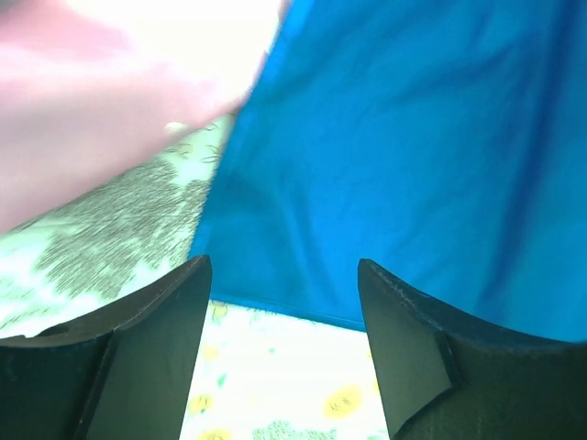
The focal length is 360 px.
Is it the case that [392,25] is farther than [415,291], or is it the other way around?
[392,25]

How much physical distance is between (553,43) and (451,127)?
93 millimetres

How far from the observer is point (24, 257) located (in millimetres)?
192

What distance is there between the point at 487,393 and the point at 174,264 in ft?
0.63

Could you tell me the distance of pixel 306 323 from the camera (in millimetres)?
262

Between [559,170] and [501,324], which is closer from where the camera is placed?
[559,170]

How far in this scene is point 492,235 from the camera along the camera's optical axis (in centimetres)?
29.3

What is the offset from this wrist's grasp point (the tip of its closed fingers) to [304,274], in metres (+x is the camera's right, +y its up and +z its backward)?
(0.014, -0.017, -0.099)

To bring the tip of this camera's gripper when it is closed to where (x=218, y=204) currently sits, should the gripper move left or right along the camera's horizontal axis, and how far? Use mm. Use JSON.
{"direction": "left", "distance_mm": 39}

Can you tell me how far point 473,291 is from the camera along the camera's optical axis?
30.6 cm

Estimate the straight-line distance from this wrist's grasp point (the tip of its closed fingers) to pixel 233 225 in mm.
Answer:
81

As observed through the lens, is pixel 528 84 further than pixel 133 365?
Yes

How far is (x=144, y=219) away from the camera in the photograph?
205 millimetres

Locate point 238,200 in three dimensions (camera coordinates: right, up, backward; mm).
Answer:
(-29, 14, -218)

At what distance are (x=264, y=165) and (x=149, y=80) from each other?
0.08 m

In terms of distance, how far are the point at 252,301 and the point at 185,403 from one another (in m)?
0.12

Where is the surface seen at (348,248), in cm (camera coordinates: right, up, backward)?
(4.4, -1.8, -25.4)

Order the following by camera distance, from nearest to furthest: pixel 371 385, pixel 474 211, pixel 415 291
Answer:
pixel 415 291 < pixel 474 211 < pixel 371 385

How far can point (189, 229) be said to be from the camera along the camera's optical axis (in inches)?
8.46

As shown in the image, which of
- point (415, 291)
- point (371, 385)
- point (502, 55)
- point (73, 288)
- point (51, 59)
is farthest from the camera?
point (371, 385)

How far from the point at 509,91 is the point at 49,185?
295 millimetres

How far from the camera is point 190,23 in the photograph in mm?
171

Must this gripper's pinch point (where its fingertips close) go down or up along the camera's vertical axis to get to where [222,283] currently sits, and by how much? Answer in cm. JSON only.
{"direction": "down", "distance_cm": 2.1}

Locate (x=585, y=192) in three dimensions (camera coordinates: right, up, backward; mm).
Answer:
(255, 27, -303)

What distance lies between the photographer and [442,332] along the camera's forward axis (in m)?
0.07

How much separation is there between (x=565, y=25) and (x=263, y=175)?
0.24m

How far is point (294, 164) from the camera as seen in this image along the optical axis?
222mm
